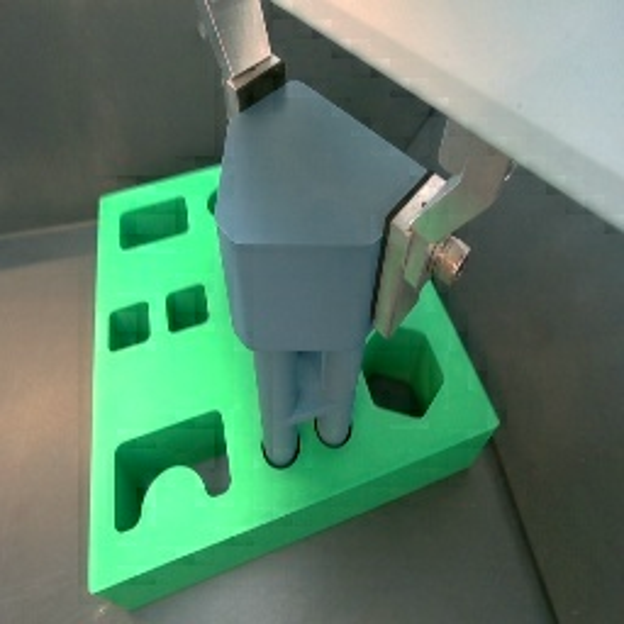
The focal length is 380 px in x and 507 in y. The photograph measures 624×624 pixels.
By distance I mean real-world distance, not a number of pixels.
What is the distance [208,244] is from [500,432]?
0.772 ft

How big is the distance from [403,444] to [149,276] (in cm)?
19.4

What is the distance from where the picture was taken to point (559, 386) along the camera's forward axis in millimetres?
242

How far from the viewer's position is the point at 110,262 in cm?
28.2

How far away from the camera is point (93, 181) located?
36.0 cm

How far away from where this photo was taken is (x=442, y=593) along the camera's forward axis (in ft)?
0.742

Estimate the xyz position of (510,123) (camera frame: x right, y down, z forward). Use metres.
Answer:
(0.036, -0.025, 0.066)

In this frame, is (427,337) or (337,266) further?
(427,337)

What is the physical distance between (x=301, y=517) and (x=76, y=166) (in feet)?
1.032

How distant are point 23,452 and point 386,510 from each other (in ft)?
0.839

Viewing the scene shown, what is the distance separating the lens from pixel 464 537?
240 millimetres

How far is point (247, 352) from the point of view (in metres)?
0.246

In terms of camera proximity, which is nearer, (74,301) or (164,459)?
(164,459)

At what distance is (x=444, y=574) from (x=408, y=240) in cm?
19.1

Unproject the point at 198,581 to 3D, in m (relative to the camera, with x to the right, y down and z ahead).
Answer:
(-0.064, 0.123, 0.228)

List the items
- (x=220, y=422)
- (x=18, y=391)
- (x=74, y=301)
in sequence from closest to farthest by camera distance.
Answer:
(x=220, y=422)
(x=18, y=391)
(x=74, y=301)

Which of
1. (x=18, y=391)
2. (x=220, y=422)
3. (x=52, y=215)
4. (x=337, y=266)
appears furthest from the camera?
(x=52, y=215)

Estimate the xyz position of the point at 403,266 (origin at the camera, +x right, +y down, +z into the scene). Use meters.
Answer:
(0.030, -0.010, 0.116)

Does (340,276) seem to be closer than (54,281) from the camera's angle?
Yes

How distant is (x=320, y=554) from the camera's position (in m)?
0.237

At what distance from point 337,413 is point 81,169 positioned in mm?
308

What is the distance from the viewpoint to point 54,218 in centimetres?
36.8

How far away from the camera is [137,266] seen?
0.917 feet
